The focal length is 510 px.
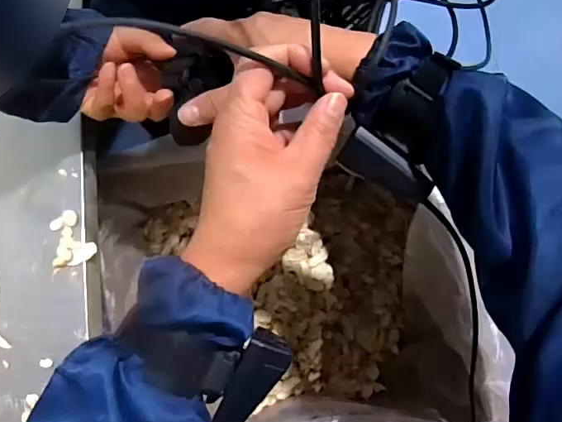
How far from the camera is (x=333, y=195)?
87.7 cm

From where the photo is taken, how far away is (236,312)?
26.7 centimetres

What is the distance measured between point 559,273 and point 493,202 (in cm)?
5.8

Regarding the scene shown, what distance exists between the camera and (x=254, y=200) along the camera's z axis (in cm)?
27.0

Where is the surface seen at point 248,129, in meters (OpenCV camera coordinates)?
(-0.017, -0.044, 0.276)

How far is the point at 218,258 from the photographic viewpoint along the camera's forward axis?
0.272m

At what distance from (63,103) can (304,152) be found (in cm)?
24.2

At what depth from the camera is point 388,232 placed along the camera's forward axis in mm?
929

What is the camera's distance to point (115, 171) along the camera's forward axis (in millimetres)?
657

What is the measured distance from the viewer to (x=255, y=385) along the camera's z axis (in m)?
0.295

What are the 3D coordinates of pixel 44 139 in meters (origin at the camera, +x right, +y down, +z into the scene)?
(-0.243, -0.076, 0.485)

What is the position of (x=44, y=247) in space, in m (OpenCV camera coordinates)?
(-0.232, 0.037, 0.465)

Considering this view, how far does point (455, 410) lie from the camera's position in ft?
1.804

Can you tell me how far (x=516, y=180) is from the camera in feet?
0.928
